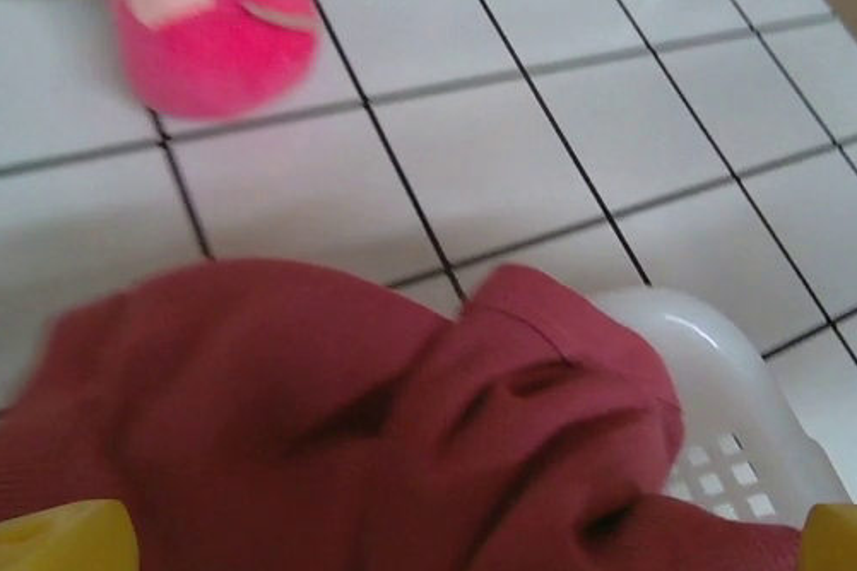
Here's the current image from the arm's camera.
[request] Please say if the maroon cloth at column 394, row 455 is on the left or right of the tool.
[reply] left
[request] Please say if the doll at column 204, row 12 is on the left or right of the tool.
[reply] left
[request] If I want the jaws centered on the doll at column 204, row 12 vertically in the wrist view, how far up or down do I go (mm)? Count down as positive.
[reply] -53
